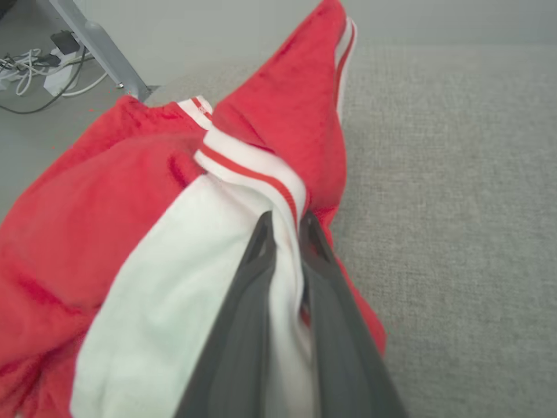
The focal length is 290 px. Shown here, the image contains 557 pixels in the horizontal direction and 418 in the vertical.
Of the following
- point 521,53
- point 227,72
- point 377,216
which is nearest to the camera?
point 377,216

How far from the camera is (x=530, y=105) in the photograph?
0.145 m

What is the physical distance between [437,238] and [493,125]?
0.250 feet

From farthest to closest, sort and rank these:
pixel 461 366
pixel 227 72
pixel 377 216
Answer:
pixel 227 72 → pixel 377 216 → pixel 461 366

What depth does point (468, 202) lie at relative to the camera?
0.422 feet

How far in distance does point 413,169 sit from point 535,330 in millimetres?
85

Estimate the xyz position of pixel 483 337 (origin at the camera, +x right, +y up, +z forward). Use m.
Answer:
(0.080, -0.050, 0.105)

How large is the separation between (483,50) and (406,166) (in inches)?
4.48

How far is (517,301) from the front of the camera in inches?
4.21

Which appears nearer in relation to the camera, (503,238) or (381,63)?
(503,238)

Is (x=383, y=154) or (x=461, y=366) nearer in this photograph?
(x=461, y=366)

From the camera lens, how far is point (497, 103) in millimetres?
151

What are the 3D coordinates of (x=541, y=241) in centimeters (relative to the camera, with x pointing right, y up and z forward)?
(11.3, -1.4, 11.4)

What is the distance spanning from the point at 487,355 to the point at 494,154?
0.312 ft

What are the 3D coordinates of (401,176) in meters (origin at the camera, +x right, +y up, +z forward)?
(0.064, 0.017, 0.144)

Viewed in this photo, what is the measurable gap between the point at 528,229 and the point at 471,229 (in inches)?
0.94

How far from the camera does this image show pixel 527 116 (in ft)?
0.465

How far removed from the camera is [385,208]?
0.139 m

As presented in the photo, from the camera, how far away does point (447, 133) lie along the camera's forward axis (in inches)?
5.84

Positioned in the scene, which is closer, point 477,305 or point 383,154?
point 477,305

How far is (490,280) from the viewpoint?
0.369 ft

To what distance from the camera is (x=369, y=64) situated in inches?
7.56

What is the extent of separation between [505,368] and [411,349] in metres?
0.034
